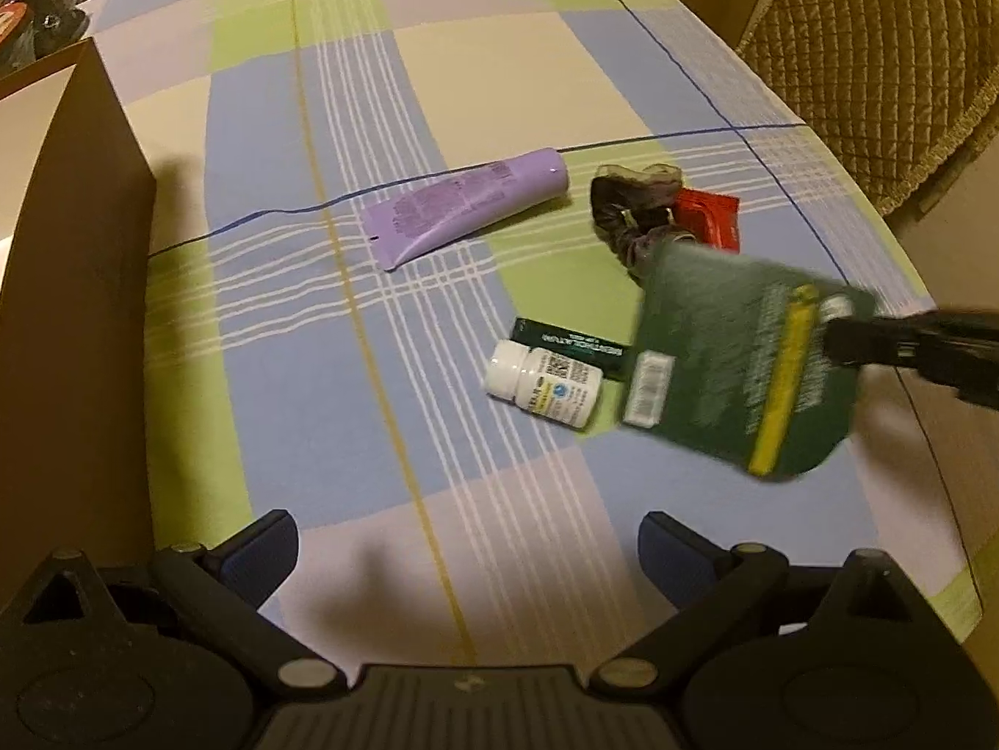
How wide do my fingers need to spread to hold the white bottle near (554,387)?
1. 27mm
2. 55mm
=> 1
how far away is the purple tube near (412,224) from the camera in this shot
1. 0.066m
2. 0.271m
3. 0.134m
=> 2
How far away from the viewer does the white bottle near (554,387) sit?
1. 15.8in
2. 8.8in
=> 2
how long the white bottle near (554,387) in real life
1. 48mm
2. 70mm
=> 1
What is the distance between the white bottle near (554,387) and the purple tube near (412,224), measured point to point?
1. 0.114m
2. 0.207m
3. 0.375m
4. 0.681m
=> 1
